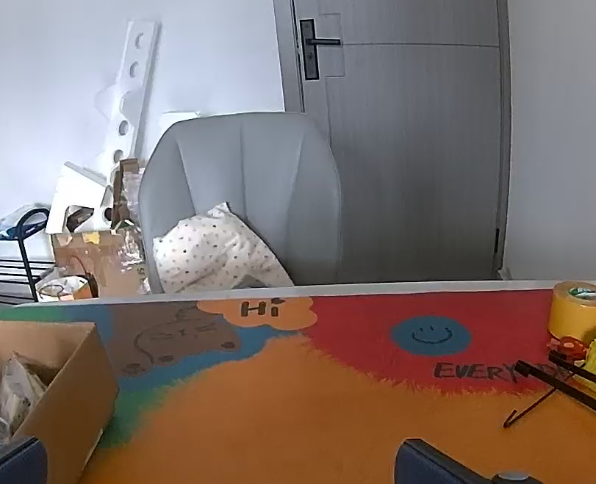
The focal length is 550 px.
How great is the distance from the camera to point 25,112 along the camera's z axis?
2159 mm

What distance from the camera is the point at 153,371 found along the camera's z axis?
1.934ft

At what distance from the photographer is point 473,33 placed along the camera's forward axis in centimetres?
196.8

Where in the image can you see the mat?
(275, 413)

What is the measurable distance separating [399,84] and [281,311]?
1.590m

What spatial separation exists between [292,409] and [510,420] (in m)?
0.215

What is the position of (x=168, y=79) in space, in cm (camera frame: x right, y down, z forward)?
(-49.9, -66.1, 209.8)

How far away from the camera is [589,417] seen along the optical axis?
47.0cm

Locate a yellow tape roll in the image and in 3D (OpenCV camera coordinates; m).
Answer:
[580,311], at (0.331, 0.070, 0.576)

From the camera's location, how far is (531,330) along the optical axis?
2.070 ft

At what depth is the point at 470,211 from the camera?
7.304ft

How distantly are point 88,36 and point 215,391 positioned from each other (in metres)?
1.951

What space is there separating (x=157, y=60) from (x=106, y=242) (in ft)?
2.484

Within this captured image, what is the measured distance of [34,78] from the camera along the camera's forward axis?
210.4 centimetres

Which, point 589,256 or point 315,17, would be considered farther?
point 315,17

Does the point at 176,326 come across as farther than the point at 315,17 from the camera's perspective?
No

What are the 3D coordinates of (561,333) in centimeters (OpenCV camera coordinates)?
(31.9, 9.8, 59.7)

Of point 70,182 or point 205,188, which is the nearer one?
point 205,188

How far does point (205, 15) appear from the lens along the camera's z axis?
6.572ft
